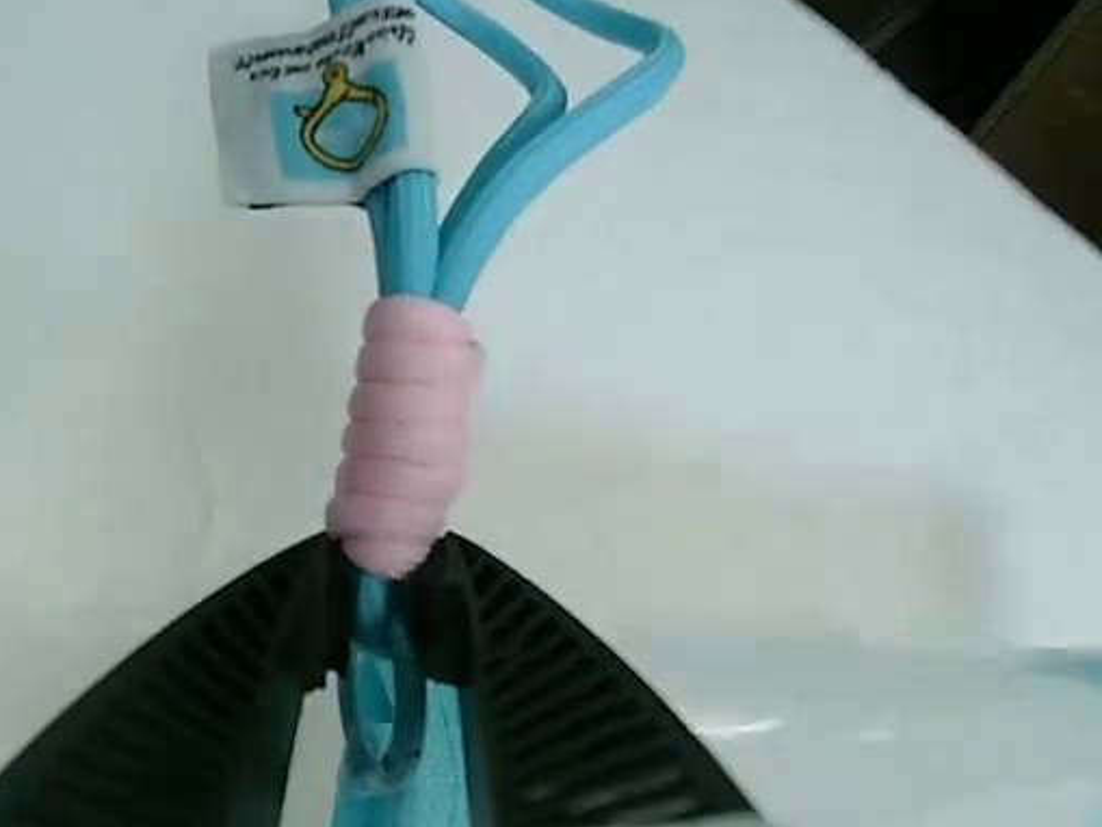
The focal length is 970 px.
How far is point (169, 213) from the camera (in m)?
0.335
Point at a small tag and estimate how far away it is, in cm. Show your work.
Location: (319, 113)
Endpoints: (313, 30), (328, 203)
Size in the image = √((328 - 313)² + (203 - 30)²) = 174 px
Physical size ≈ 2.4 cm
Distance = focal length × physical size / size in the image = 970 × 2.4 / 174 = 13.4 cm
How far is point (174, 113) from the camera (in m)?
0.350
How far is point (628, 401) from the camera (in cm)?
31.6
